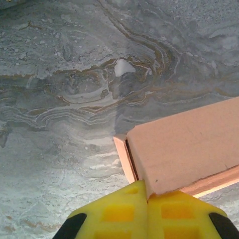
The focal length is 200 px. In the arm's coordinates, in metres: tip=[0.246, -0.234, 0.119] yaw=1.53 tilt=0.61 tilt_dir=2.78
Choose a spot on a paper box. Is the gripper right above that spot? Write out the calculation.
Paper box: pixel (216, 135)
Spot straight below the gripper: (124, 169)
Gap right in the picture ≈ 0.033 m
Gap up in the picture ≈ 0.027 m
Picture right, in the arm's axes = (cos(yaw), sin(yaw)) = (cos(1.53), sin(1.53)) = (0.041, 0.999)
Picture up, in the arm's axes = (-sin(yaw), cos(yaw)) = (-0.999, 0.041)
Move = gap right * picture right + gap up * picture up = 0.033 * (0.041, 0.999) + 0.027 * (-0.999, 0.041) = (-0.026, 0.034) m
Goal = tip + move = (0.246, -0.234) + (-0.026, 0.034) = (0.220, -0.200) m
Length of the move = sqrt((-0.026)^2 + 0.034^2) = 0.043 m
Lined up (within 0.02 m)? 0.043 >= 0.02, so no
